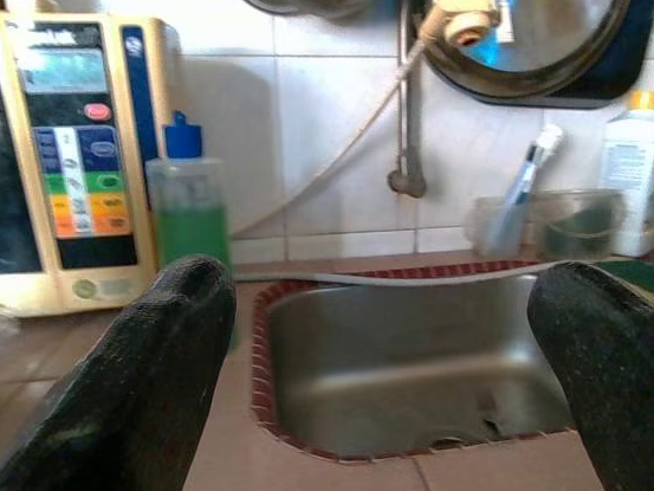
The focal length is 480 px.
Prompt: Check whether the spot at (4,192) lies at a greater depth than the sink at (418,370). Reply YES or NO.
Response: NO.

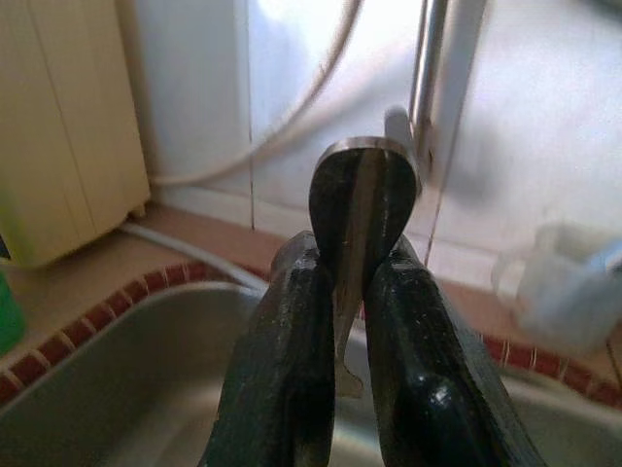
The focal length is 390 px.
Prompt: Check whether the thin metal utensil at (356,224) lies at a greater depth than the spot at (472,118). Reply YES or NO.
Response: NO.

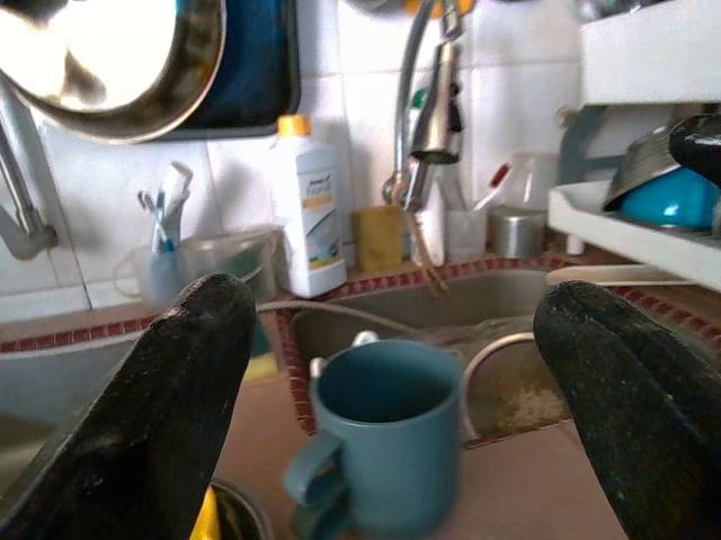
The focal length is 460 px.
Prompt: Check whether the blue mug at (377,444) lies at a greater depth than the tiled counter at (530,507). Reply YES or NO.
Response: NO.

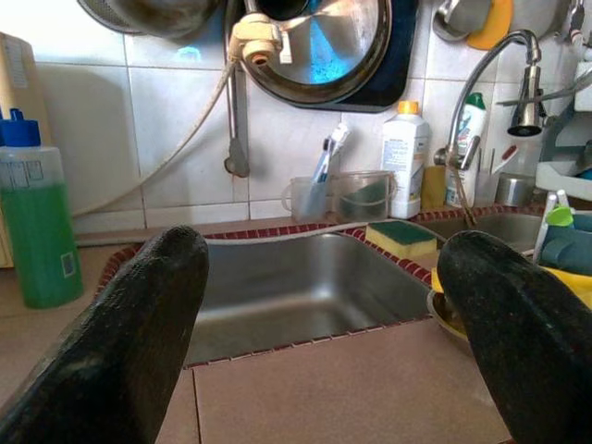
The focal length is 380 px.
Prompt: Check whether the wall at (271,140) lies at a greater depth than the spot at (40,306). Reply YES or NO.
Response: YES.

